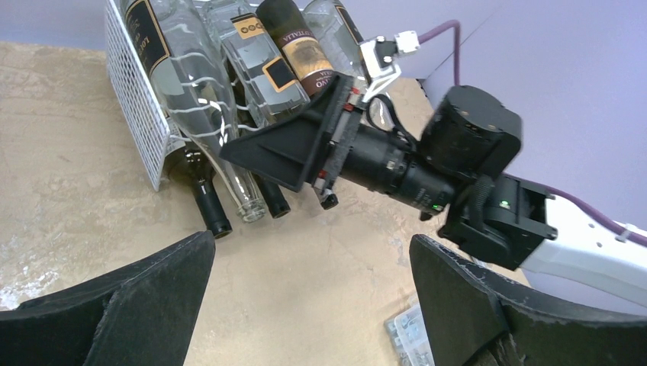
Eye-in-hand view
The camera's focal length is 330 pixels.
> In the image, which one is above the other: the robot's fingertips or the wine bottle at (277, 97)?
In the image, the wine bottle at (277, 97) is above the robot's fingertips.
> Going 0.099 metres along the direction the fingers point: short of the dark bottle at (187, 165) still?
yep
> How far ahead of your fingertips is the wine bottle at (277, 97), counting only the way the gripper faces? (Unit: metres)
0.263 metres.
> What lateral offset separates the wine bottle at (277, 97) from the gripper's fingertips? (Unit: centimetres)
5.4 centimetres left, roughly.
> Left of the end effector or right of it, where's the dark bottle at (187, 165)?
Left for the dark bottle at (187, 165).
